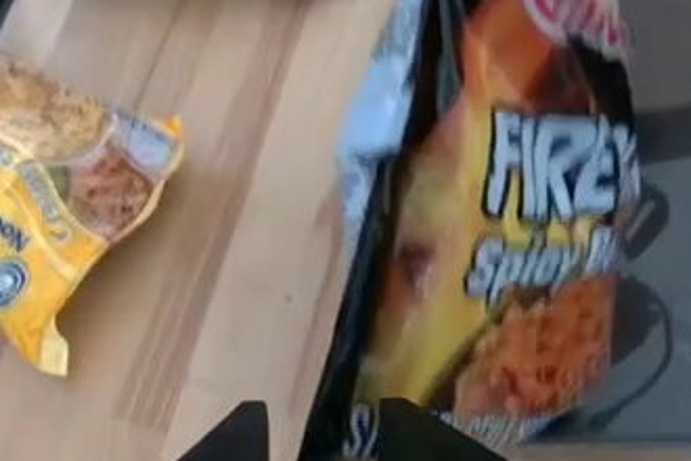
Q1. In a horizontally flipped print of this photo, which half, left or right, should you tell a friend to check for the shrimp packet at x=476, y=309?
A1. left

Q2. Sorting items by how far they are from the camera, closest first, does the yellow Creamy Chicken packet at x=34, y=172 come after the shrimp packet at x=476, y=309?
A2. yes

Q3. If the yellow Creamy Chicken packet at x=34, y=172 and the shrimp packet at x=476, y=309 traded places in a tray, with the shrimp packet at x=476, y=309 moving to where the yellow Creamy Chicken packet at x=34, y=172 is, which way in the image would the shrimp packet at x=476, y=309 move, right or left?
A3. left

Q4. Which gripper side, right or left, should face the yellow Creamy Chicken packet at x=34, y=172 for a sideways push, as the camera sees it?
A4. left

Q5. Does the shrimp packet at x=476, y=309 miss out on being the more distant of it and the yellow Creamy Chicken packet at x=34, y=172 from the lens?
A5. yes

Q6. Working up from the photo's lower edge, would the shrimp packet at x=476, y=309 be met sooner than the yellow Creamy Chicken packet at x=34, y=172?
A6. yes

